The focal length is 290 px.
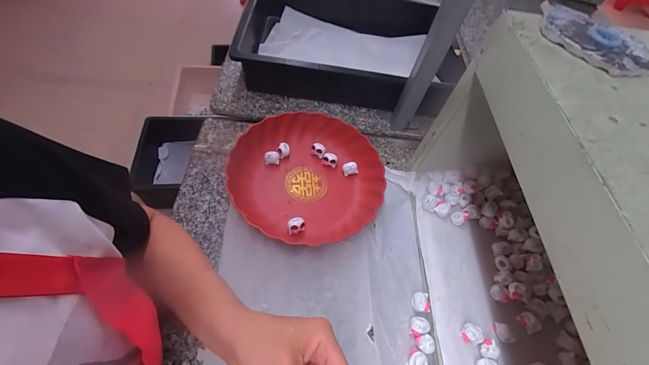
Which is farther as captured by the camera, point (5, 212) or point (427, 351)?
point (427, 351)

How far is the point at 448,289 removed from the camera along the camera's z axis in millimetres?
410

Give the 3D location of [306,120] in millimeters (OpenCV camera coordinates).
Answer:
(-33, -113, 530)

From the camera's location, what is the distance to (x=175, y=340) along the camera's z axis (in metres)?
0.352

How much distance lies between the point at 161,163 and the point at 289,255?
1.169 meters

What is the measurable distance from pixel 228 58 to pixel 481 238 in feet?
1.958

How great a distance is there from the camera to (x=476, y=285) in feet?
1.370

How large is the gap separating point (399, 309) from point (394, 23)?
0.691 metres

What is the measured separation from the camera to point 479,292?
0.413m

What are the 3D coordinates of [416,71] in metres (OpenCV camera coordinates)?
(0.156, -0.189, 0.489)

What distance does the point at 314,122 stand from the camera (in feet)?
1.744

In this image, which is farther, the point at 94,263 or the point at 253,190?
the point at 253,190

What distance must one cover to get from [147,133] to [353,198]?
128.1cm

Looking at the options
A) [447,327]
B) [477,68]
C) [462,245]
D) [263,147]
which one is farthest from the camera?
[263,147]

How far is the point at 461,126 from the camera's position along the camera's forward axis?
0.432 meters

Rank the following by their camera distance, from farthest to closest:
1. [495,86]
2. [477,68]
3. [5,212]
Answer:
[477,68] > [495,86] > [5,212]

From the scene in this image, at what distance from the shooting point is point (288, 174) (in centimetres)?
49.8

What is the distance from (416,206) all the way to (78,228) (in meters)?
0.431

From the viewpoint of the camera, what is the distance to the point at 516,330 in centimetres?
39.1

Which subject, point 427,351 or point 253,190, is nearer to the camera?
point 427,351

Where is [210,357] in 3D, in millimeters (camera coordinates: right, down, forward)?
(-138, 211, 348)

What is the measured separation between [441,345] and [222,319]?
29.2cm

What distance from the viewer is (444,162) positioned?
490 mm
